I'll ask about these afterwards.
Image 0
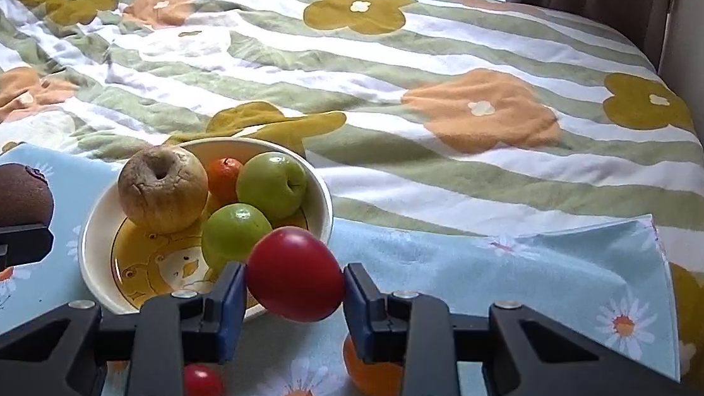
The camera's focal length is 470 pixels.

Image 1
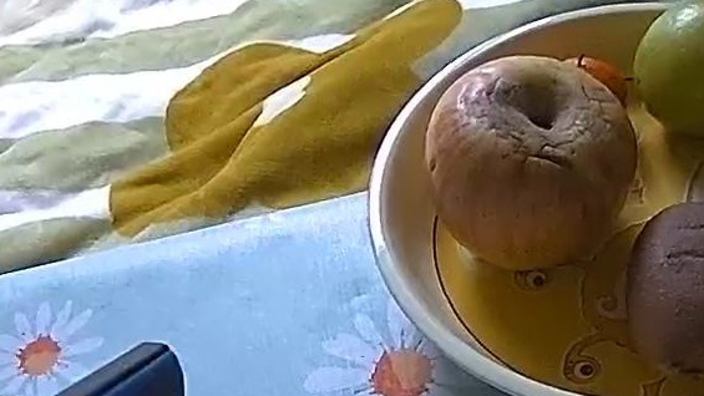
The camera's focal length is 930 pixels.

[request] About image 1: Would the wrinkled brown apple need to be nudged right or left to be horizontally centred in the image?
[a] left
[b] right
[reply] [a]
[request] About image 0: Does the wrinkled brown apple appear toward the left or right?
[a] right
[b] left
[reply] [b]
